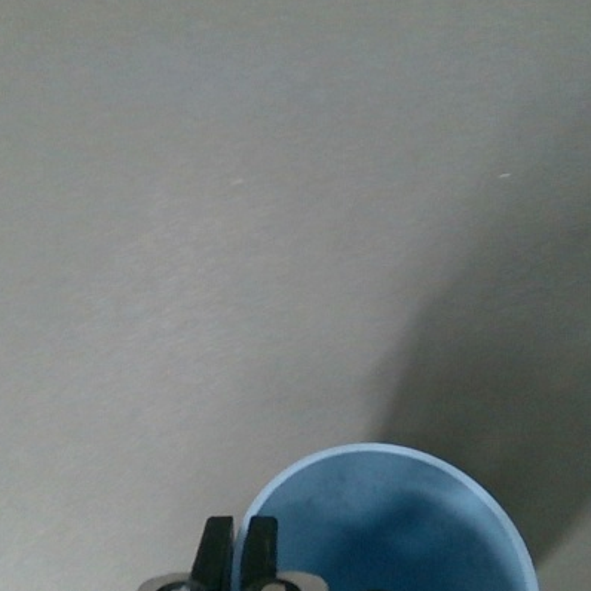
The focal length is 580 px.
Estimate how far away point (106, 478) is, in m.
0.266
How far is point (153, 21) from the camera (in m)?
0.183
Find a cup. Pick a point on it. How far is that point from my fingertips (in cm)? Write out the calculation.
Where the fingertips would meet: at (243, 575), depth ~ 16.4 cm
Cup: at (374, 516), depth ~ 18.0 cm
Forward = object depth - fingertip depth = 18.0 - 16.4 = 1.6 cm
Right of the fingertips ~ 4.0 cm
Down from the fingertips ~ -1.3 cm
Distance = sqrt(forward**2 + right**2 + down**2) = sqrt(1.6**2 + 4.0**2 + (-1.3)**2) = 4.5 cm
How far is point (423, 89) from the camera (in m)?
0.170
